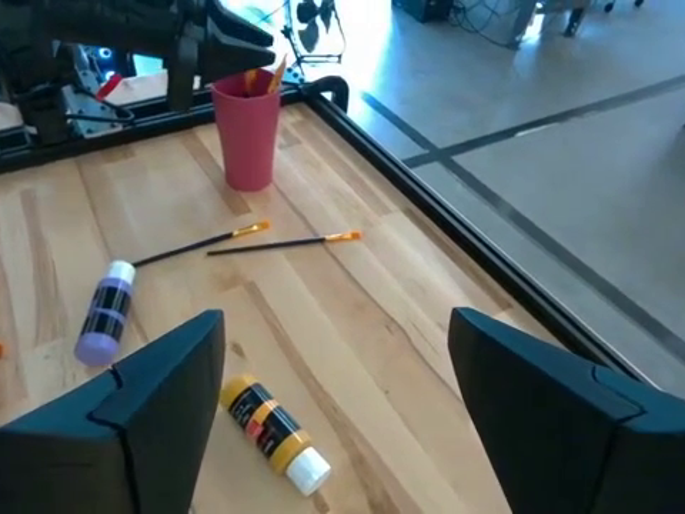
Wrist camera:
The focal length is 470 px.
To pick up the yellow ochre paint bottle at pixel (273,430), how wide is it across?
3.2 cm

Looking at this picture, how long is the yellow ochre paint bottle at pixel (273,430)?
10.2 cm

